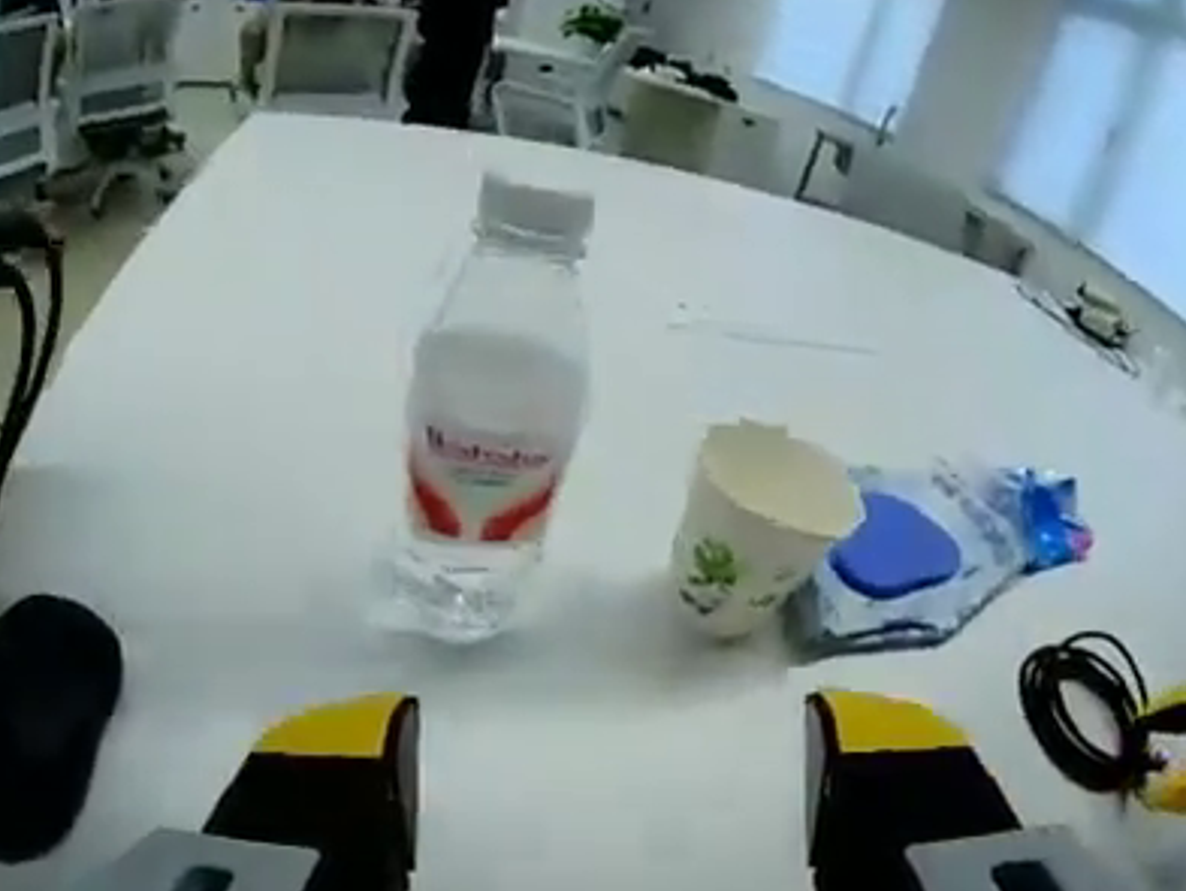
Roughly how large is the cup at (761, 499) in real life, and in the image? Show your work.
Actual size ≈ 8.5 cm
Edges: (680, 590), (811, 444)
Apparent size = √((811 - 680)² + (590 - 444)²) = 196 px
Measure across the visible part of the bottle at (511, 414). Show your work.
Actual size ≈ 5.2 cm
Edges: (405, 398), (581, 425)
Apparent size = √((581 - 405)² + (425 - 398)²) = 178 px
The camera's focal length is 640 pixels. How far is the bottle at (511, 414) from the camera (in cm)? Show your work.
Distance = focal length · actual size / apparent size = 640 · 5.2 / 178 = 18.7 cm
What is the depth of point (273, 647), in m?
0.204
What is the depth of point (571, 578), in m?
0.280
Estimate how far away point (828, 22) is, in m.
3.353
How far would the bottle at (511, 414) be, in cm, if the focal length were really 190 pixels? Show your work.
Distance = focal length · actual size / apparent size = 190 · 5.2 / 178 = 5.6 cm
